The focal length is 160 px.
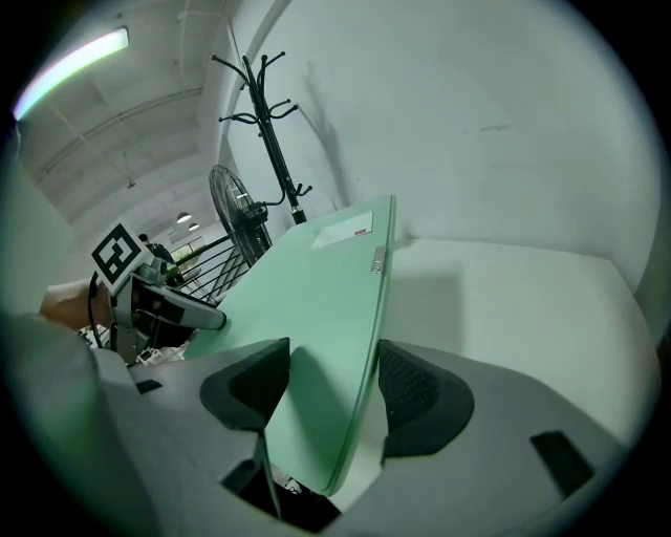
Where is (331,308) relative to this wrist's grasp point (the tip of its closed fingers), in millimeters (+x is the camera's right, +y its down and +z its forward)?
(4, -22, 4)

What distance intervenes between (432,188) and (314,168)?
0.561m

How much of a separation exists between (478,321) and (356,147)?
63.1cm

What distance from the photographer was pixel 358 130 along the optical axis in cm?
46.4

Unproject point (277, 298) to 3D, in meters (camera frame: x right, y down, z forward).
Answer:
(-0.053, 0.029, 0.136)

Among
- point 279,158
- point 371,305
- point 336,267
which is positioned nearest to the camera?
point 371,305

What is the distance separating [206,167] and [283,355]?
4.161 metres

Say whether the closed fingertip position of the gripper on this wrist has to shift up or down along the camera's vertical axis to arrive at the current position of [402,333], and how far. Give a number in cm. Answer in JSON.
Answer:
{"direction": "down", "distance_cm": 5.9}

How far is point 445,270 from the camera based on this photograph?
12.69 inches

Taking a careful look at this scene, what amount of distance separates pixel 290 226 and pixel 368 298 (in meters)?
1.179

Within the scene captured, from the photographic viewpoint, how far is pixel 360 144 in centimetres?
49.0

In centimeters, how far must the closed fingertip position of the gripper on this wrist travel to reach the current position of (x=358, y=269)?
5.8

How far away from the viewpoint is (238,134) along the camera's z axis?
1099 millimetres

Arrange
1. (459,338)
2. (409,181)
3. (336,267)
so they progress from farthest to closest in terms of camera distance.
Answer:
1. (409,181)
2. (459,338)
3. (336,267)

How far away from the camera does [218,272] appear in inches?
126.28

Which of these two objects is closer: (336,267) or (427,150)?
(336,267)

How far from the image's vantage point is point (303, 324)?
0.360 ft

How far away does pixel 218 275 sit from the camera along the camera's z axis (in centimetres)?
318.2

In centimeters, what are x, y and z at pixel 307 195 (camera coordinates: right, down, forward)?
(-16.1, -39.8, 84.7)

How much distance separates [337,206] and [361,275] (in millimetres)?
680

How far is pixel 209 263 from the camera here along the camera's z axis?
117.03 inches

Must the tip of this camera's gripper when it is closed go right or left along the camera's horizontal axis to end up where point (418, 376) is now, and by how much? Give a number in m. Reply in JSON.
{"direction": "right", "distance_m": 0.042}

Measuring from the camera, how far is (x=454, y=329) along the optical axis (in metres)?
0.199

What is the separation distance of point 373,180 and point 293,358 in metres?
0.601

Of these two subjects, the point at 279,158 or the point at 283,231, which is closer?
the point at 279,158

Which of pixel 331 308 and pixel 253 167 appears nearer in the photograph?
pixel 331 308

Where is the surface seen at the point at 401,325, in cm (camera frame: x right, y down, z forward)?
(11.3, 10.4, 25.4)
